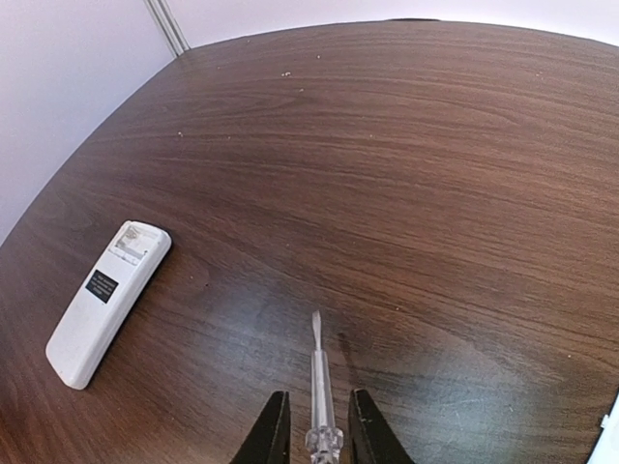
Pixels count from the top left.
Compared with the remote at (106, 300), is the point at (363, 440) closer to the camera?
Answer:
yes
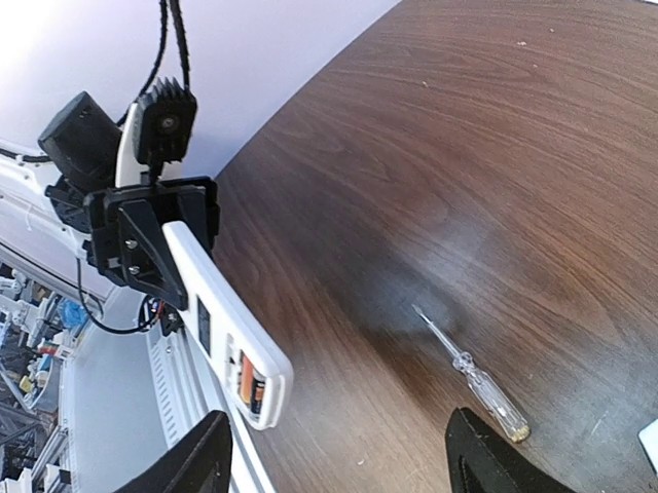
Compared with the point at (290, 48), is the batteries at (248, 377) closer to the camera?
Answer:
yes
